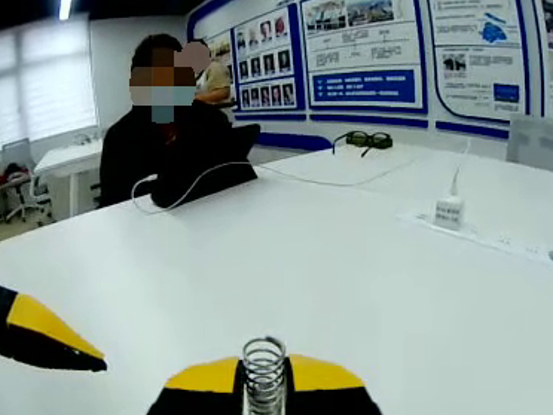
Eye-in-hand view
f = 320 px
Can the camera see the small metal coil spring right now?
yes
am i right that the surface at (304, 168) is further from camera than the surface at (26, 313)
yes
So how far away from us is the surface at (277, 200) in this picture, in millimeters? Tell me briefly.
That's 536 mm.
